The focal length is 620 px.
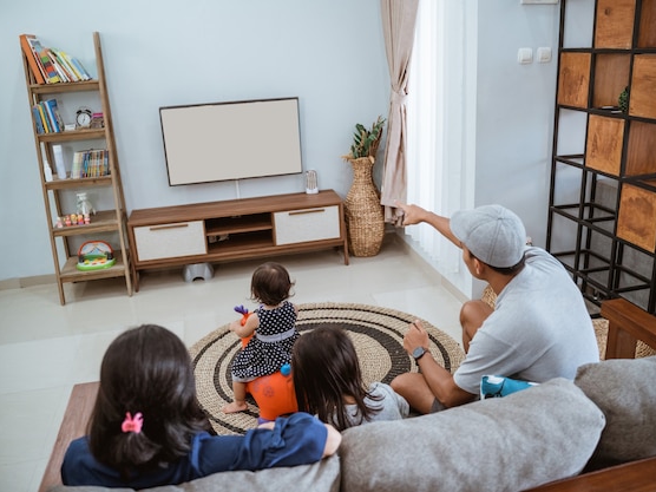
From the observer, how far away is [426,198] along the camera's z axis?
4.29 meters

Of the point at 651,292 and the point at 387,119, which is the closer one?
the point at 651,292

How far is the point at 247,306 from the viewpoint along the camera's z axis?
3998mm

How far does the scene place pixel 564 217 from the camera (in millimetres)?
3854

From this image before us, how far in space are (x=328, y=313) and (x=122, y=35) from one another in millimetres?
2328

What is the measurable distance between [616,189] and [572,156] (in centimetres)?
31

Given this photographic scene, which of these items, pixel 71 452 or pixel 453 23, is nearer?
pixel 71 452

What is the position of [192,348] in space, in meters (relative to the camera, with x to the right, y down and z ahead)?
(-0.76, 0.58, 3.51)

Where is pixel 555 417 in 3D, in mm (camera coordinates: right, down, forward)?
(495, 373, 1349)

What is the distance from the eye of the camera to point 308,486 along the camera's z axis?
1.21 m

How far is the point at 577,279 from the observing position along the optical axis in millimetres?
3835

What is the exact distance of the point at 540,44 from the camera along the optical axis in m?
3.49

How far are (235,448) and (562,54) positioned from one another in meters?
3.05

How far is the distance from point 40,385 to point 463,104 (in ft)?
9.14

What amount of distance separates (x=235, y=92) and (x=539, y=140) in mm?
2148

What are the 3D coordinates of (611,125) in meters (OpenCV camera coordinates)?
(1.40, -0.60, 3.05)

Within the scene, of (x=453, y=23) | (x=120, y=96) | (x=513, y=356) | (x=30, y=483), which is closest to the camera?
(x=513, y=356)

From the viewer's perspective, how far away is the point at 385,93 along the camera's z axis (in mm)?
4712

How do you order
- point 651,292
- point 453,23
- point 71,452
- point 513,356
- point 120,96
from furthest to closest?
point 120,96
point 453,23
point 651,292
point 513,356
point 71,452

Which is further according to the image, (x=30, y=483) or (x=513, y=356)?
(x=30, y=483)

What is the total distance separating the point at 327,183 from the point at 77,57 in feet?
6.42

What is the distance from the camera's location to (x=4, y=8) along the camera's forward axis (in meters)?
4.04

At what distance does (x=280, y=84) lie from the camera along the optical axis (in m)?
4.54
